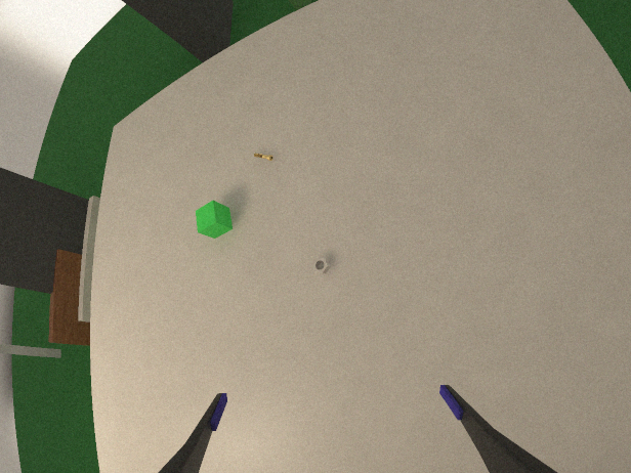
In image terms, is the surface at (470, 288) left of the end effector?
No

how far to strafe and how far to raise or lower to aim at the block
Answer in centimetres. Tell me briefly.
15.8 cm to the left and 7.0 cm up, then it's aligned.

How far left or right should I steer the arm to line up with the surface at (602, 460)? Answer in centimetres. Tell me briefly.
31.7 cm to the right or so.

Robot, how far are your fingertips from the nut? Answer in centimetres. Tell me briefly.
It's 31.1 cm.

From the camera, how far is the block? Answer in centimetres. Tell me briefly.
53.8 cm from the camera.

